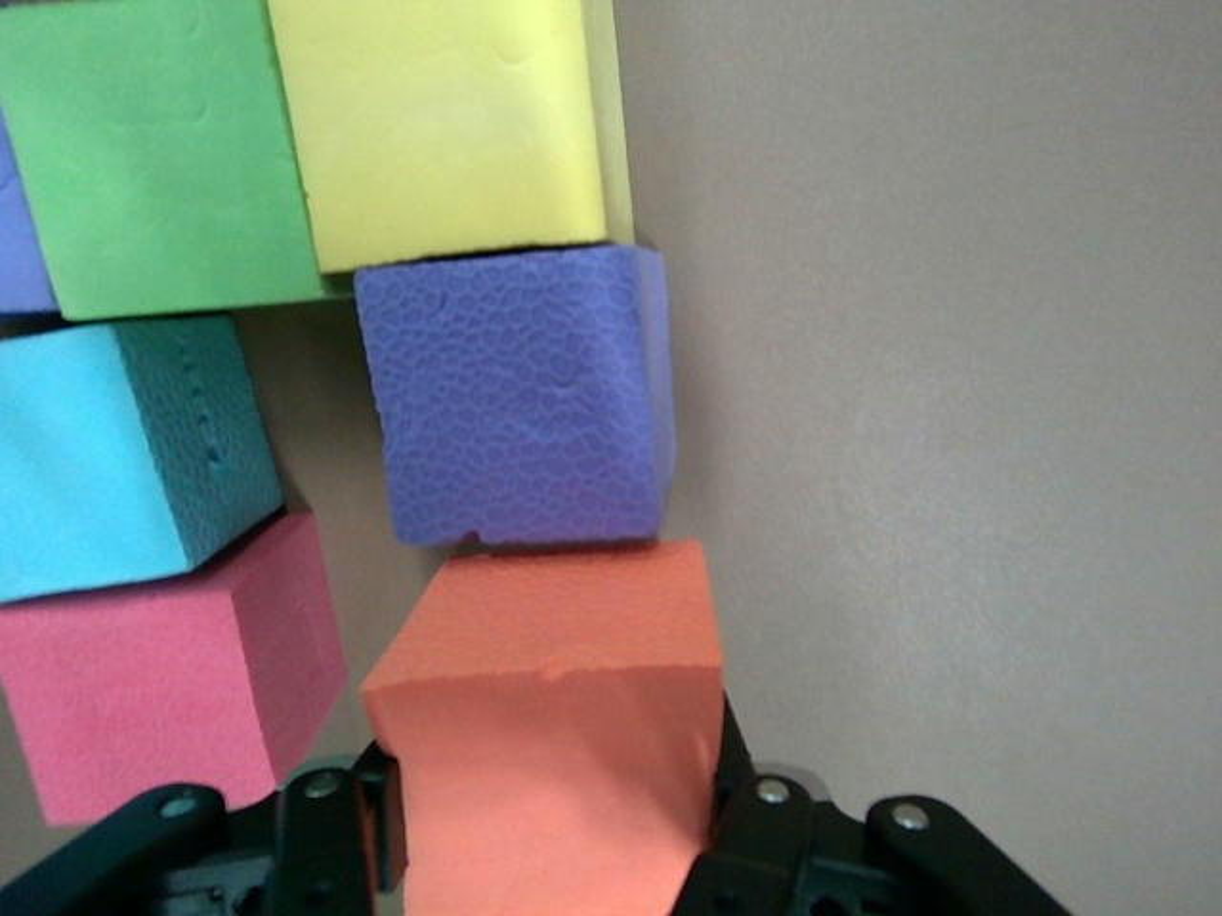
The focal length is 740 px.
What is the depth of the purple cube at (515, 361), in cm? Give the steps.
Real span ~ 5.9 cm
Edge pixels: (508, 254), (528, 543)
Span in pixels = sqrt((528 - 508)**2 + (543 - 254)**2) = 290 px
Depth = focal length * real span / span in pixels = 740 * 5.9 / 290 = 15.1 cm
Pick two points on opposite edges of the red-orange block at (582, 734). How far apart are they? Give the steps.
Real span ~ 5.7 cm
Edge pixels: (386, 749), (720, 725)
Span in pixels = sqrt((720 - 386)**2 + (749 - 725)**2) = 335 px
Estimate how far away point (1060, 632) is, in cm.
21.0
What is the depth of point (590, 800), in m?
0.118
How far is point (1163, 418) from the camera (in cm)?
19.2
